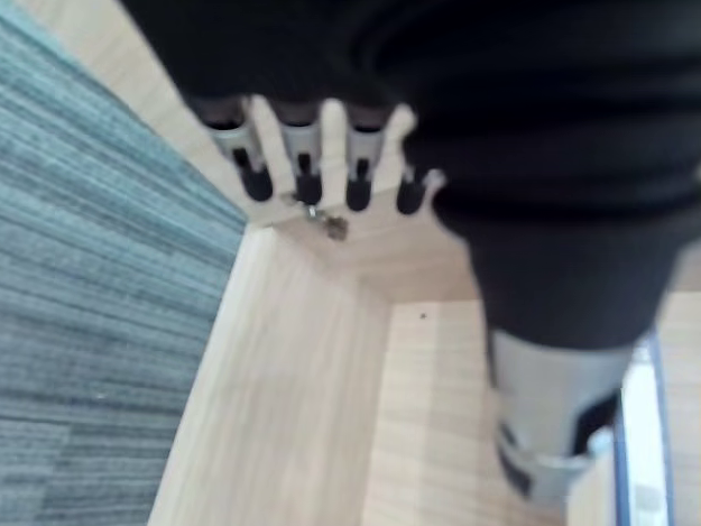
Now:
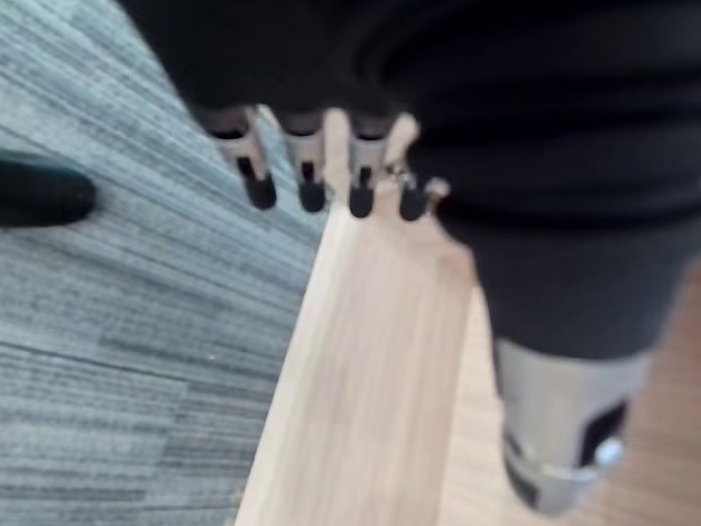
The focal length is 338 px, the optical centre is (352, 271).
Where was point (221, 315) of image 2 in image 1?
[112, 349]
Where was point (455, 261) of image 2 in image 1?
[377, 280]
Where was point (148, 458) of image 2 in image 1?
[24, 512]
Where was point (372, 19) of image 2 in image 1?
on the gripper
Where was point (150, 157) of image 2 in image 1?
[26, 181]
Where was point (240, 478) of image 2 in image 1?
[138, 523]
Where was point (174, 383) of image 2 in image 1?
[54, 427]
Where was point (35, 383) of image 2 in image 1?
out of view
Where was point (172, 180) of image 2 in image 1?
[52, 204]
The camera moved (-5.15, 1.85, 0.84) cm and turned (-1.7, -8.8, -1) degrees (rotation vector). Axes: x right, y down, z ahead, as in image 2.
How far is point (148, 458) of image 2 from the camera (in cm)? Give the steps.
Match in image 1: (24, 512)
Lens distortion: too large to triangulate
Estimated depth ~ 37.3 cm
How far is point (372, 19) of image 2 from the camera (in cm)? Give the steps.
Match in image 1: it moves with the camera, so can't triangulate
Estimated depth ~ 4.6 cm
